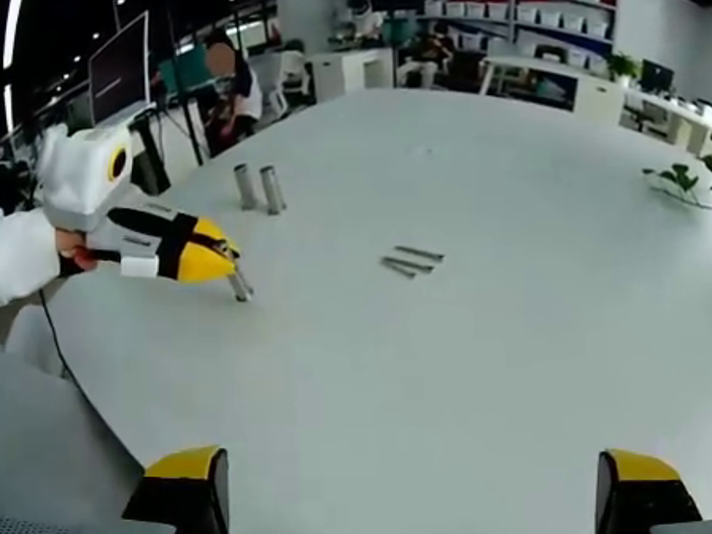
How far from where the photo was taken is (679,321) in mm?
216

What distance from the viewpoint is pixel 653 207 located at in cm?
37.7

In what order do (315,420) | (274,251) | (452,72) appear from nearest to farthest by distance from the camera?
(315,420)
(274,251)
(452,72)

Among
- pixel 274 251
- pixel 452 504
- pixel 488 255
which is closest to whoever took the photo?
pixel 452 504

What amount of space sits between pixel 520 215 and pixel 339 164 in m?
0.306

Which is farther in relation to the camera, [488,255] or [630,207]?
[630,207]

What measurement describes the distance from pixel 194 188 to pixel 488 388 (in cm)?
60.5

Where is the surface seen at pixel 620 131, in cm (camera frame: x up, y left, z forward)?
(43.5, -75.0, 70.4)

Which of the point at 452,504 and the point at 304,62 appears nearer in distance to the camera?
the point at 452,504

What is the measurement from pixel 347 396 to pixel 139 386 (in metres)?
0.203

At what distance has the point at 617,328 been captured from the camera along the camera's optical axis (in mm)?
229

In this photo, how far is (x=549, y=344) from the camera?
23.2cm

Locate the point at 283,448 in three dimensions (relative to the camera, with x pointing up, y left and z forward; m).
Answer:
(-0.121, 0.052, 0.200)

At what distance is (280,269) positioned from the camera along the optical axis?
349 mm

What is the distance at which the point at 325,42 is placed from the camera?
181.05 inches

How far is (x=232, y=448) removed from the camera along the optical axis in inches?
7.98

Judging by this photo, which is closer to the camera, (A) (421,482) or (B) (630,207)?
(A) (421,482)

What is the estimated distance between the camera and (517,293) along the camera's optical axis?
0.915ft

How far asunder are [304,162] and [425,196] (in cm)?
25.3

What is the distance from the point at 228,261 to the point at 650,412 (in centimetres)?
36.0

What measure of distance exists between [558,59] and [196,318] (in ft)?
17.955

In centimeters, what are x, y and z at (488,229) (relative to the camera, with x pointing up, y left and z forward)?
(4.5, -14.8, 35.8)

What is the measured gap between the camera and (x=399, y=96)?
959 millimetres
